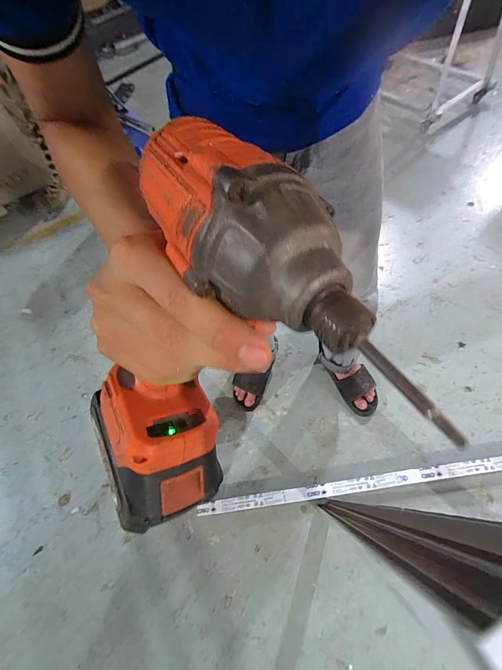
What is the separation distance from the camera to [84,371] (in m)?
1.22

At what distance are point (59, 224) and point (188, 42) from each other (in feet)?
4.85

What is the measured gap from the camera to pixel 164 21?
398mm

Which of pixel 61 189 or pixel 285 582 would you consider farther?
pixel 61 189

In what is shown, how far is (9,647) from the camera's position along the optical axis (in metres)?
0.81

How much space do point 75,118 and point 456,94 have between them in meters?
1.93

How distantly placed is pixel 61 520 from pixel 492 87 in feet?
8.29

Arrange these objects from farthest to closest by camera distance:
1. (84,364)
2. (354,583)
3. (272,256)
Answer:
1. (84,364)
2. (354,583)
3. (272,256)

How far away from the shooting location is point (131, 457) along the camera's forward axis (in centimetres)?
19.9

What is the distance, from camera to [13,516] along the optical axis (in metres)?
0.97

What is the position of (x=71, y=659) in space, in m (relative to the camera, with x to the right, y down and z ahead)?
(-0.459, 0.833, 0.796)

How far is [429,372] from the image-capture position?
1.05 m

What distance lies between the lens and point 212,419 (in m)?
0.23

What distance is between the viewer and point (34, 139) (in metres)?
1.51

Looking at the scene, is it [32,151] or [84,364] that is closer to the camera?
[84,364]

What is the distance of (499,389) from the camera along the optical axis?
0.99 m

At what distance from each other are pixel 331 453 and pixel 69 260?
144.7 cm

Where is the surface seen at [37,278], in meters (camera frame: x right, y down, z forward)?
(-0.983, -0.259, 1.428)

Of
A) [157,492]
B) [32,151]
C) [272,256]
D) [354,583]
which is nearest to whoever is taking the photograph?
[272,256]

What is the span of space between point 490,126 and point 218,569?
2.09 metres

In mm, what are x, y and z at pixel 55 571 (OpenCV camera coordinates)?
(-568, 686, 899)

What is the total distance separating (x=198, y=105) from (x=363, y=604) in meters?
1.14
